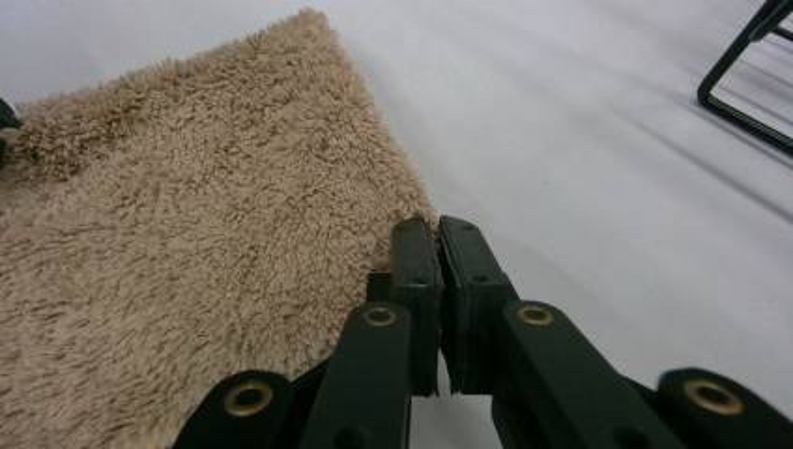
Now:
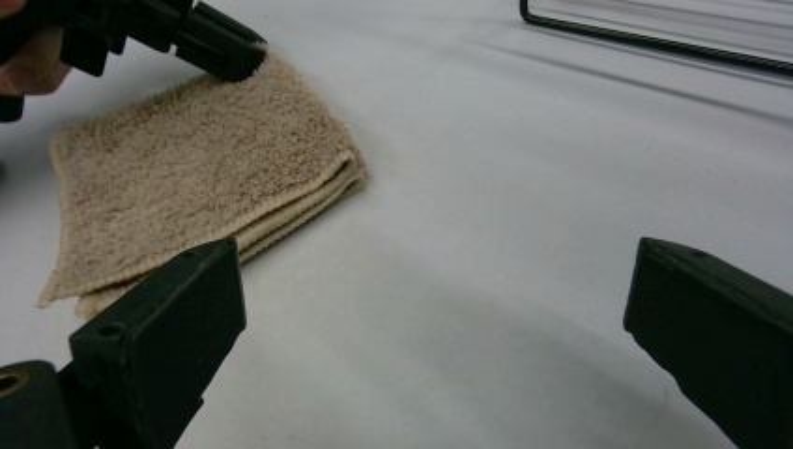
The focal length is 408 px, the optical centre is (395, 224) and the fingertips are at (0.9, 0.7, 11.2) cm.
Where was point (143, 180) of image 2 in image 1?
[113, 257]
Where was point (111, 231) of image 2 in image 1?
[57, 344]
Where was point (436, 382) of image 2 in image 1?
out of view
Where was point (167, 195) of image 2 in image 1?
[156, 297]
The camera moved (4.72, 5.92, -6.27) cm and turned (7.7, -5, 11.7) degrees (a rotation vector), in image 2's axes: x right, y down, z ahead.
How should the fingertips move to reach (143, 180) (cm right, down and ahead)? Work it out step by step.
In image 1: (113, 257)
Lens distortion: small
With the camera's turn undone = (113, 257) rotated by (-7.7, 5, -11.7) degrees = (173, 362)
Disparity in y = 362 - 180 = 182 px
Pixels from centre = 362 - 224 = 138 px
Depth = (focal length * move down - pixels from centre * move ahead) / disparity = (408 * 5.92 - 138 * (-6.27)) / 182 = (2415.36 - (-865.26)) / 182 = 3280.62 / 182 = 18.0 cm
Right of the camera ~ -11.3 cm
Down from the camera ~ -1.9 cm
Offset = (right, down, depth) - fingertips = (-11.3, -1.9, 18.0) - (0.9, 0.7, 11.2) = (-12.2, -2.6, 6.8) cm
Between the fingers? no
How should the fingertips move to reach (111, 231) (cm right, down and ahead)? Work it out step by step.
In image 1: (57, 344)
Lens distortion: small
With the camera's turn undone = (57, 344) rotated by (-7.7, 5, -11.7) degrees = (131, 460)
Disparity in y = 460 - 231 = 229 px
Pixels from centre = 460 - 224 = 236 px
Depth = (focal length * move down - pixels from centre * move ahead) / disparity = (408 * 5.92 - 236 * (-6.27)) / 229 = (2415.36 - (-1479.72)) / 229 = 3895.08 / 229 = 17.0 cm
Right of the camera ~ -12.0 cm
Down from the camera ~ 0.3 cm
Offset = (right, down, depth) - fingertips = (-12.0, 0.3, 17.0) - (0.9, 0.7, 11.2) = (-12.9, -0.4, 5.8) cm
Between the fingers? no
